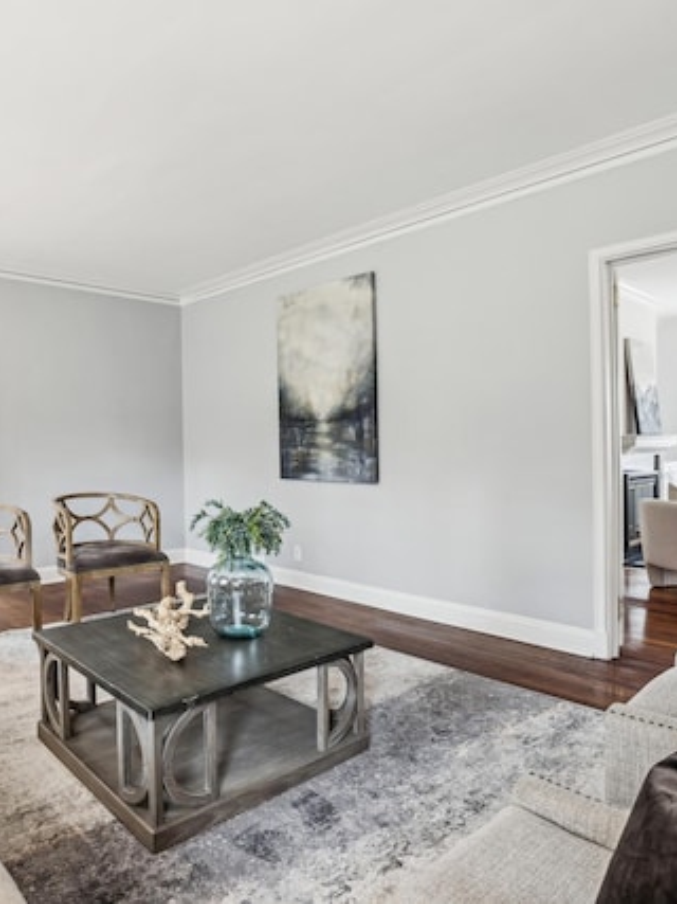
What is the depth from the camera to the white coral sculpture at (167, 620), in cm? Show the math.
Edge pixels: (132, 633), (194, 595)
Actual size parallel to the image plane ≈ 25.5 cm
Size in pixels = √((194 - 132)² + (633 - 595)²) = 73 px
Focal length ≈ 640 px
Distance = focal length × actual size / size in pixels = 640 × 25.5 / 73 = 223.6 cm
